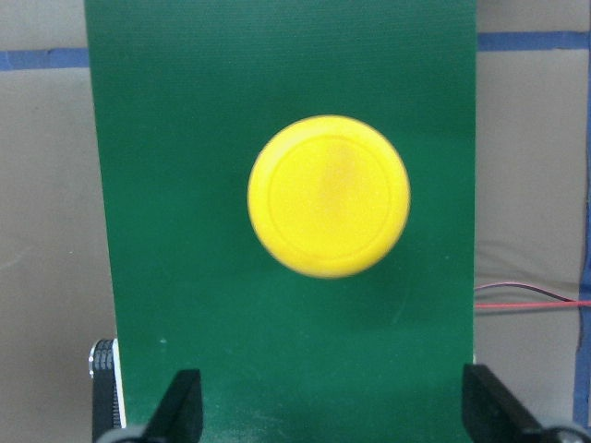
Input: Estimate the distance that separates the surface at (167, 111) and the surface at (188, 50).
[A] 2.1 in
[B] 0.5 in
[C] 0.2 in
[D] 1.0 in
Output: D
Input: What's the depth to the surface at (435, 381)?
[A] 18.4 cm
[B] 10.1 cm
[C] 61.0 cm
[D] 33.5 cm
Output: A
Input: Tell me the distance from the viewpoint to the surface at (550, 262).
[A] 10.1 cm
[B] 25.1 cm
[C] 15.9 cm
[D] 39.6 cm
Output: B
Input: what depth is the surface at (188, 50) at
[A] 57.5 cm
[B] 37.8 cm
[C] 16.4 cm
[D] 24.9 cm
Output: C
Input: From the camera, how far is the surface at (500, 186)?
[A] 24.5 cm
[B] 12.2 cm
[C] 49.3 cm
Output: A
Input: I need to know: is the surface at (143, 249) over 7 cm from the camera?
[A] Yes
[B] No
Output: A
